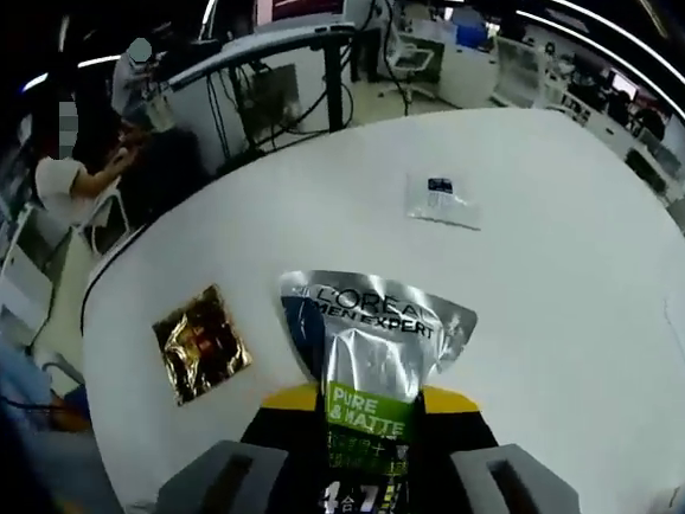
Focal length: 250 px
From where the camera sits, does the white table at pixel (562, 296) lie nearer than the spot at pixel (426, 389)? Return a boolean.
false
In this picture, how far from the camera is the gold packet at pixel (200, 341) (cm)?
~13.4 centimeters
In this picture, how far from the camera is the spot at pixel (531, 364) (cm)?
~11.1 centimeters
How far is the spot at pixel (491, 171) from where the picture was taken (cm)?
~22.3 centimeters
